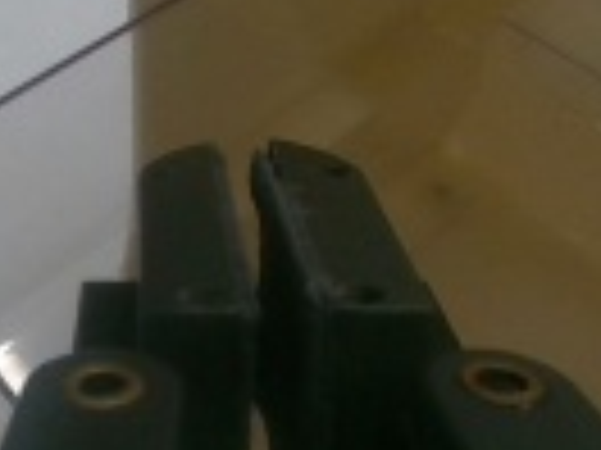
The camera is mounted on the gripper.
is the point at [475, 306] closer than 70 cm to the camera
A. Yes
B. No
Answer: A
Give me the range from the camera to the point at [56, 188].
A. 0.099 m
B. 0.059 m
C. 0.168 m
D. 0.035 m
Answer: C
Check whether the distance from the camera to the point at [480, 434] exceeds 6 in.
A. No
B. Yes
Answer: A
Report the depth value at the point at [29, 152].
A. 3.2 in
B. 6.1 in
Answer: B
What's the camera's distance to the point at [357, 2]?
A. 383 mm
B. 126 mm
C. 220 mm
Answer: C
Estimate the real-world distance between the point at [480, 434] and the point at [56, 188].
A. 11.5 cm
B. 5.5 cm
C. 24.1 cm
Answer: A
